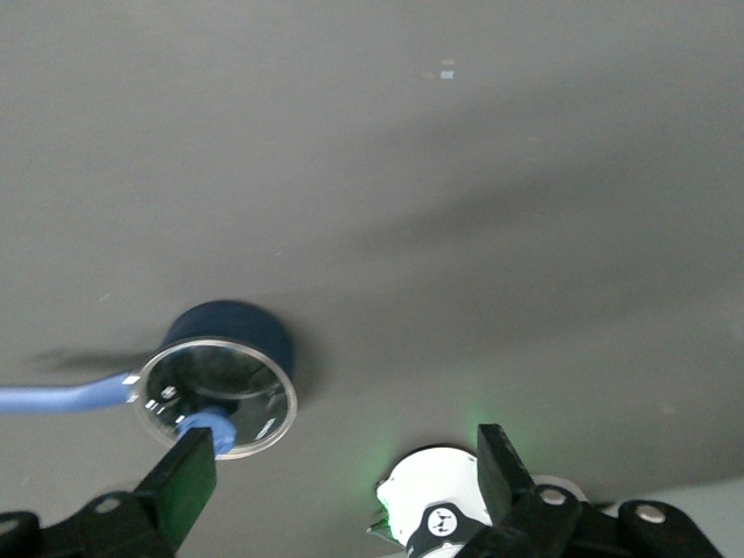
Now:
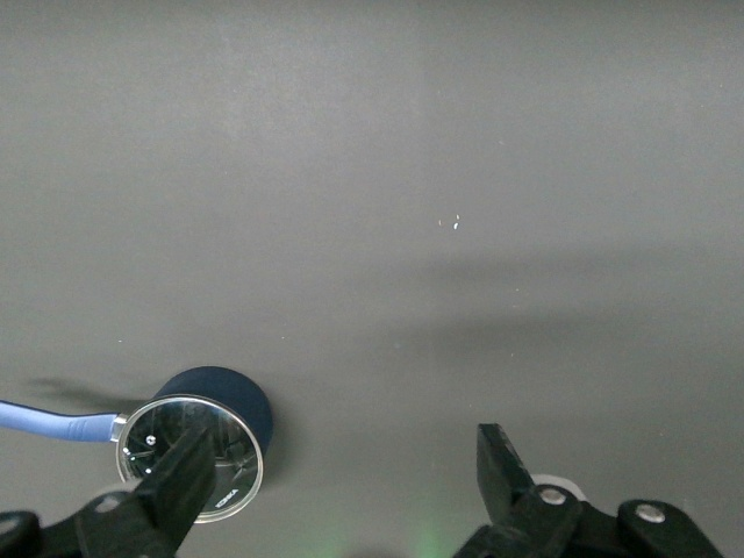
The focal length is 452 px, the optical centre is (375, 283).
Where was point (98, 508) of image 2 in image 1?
on the gripper
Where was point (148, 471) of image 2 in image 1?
[178, 420]
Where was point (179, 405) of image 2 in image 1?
[186, 351]
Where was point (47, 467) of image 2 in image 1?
[82, 434]
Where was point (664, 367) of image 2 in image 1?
[710, 192]
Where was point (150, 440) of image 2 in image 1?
[167, 393]
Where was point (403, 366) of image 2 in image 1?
[418, 255]
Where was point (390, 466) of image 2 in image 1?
[424, 359]
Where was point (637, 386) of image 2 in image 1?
[680, 219]
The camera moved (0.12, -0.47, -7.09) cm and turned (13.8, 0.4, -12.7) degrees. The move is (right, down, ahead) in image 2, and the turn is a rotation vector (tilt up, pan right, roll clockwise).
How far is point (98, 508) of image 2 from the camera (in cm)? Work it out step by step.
Match in image 1: it moves with the camera, so can't triangulate
Depth by eye ~ 10.3 cm
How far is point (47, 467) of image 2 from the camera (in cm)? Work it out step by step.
Match in image 1: (82, 434)
Lens distortion: small
Without the rotation = (82, 434) rotated by (-13.8, -0.4, 12.7) degrees = (6, 488)
Shift in x = 6 - 47 = -41 px
Pixels from centre = 6 - 375 = -369 px
Depth = (focal length * move right - pixels from centre * move ahead) / shift = (452 * 0.12 - (-369) * (-7.09)) / (-41) = (54.24 - 2616.21) / (-41) = -2561.97 / (-41) = 62.5 cm
